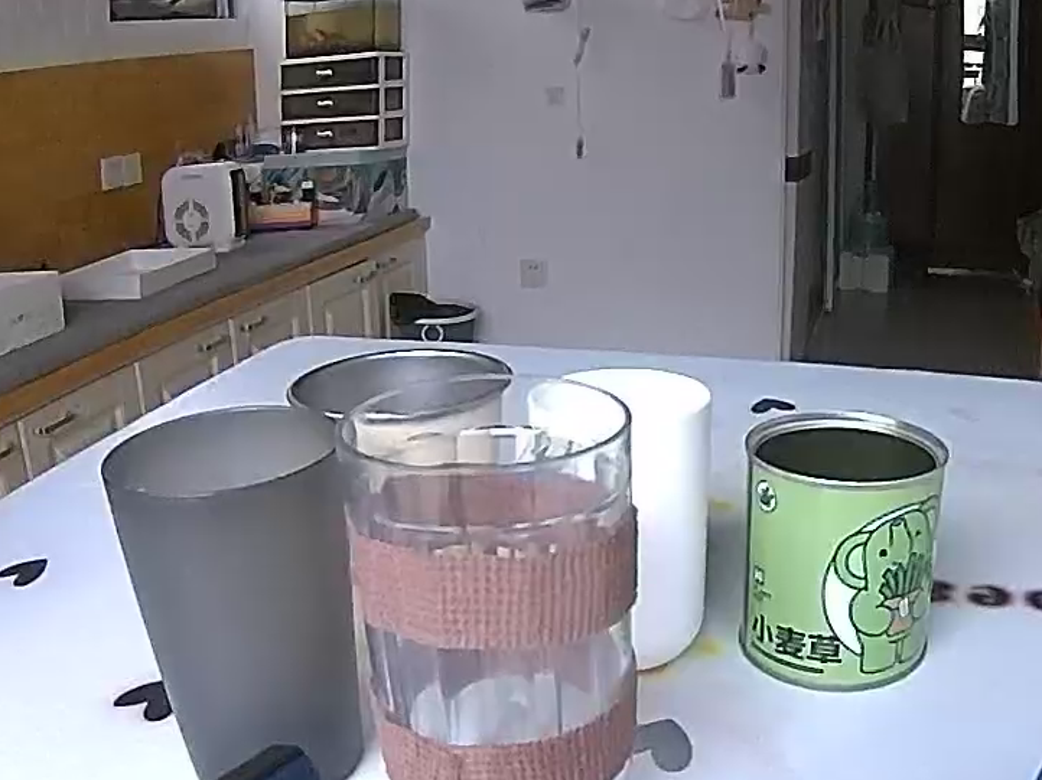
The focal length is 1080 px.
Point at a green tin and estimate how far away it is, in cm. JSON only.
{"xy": [847, 551], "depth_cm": 34.8}
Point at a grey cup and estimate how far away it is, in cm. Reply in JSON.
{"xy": [241, 594], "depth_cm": 26.8}
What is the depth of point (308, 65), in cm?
268.6
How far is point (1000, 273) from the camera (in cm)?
429.9
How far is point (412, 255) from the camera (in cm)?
291.0
